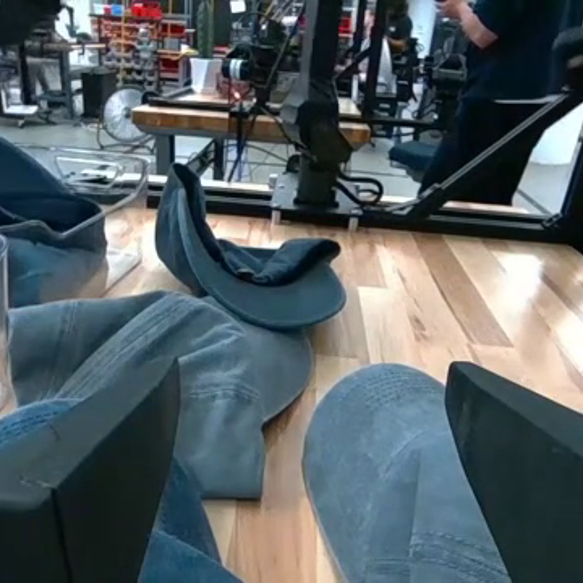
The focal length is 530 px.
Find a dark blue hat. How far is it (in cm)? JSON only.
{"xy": [276, 285], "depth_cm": 48.8}
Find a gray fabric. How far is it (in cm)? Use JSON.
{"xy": [405, 528], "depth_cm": 20.9}
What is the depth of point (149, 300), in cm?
38.5
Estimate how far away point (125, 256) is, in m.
0.604
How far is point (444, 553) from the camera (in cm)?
19.1
